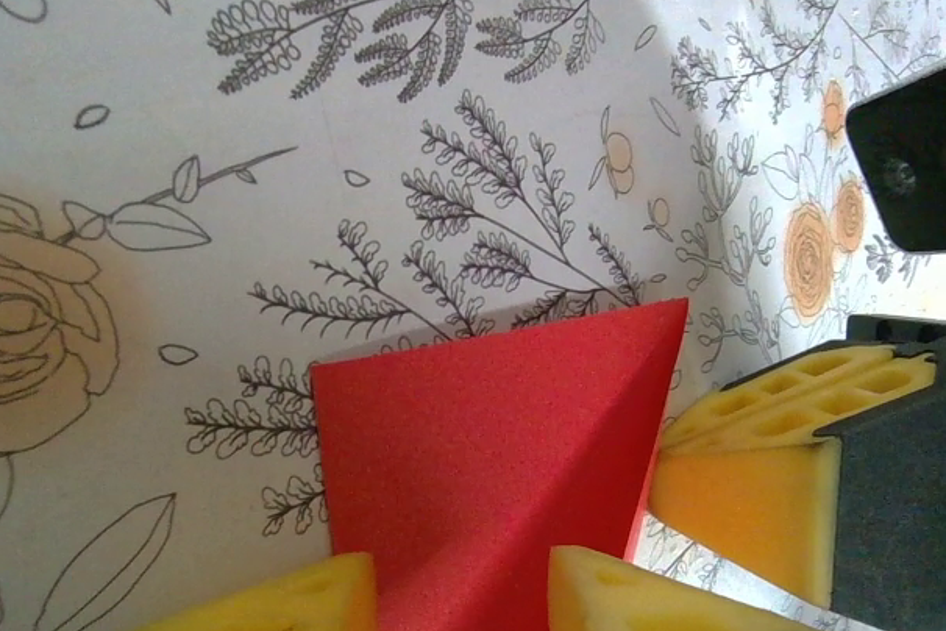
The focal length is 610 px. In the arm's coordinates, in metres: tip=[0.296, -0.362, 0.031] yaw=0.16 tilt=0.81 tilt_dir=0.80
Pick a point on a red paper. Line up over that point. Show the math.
Red paper: at (483, 452)
Spot straight below the gripper: (416, 561)
Gap right in the picture ≈ 0.015 m
Gap up in the picture ≈ 0.017 m
Picture right, in the arm's axes = (cos(yaw), sin(yaw)) = (cos(0.16), sin(0.16)) = (0.987, 0.159)
Picture up, in the arm's axes = (-sin(yaw), cos(yaw)) = (-0.159, 0.987)
Move = gap right · picture right + gap up · picture up = 0.015 · (0.987, 0.159) + 0.017 · (-0.159, 0.987) = (0.012, 0.019) m
Goal = tip + move = (0.296, -0.362) + (0.012, 0.019) = (0.308, -0.343) m
Length of the move = √(0.012² + 0.019²) = 0.022 m
Already lined up (within 0.02 m)? 0.022 ≥ 0.02, so no
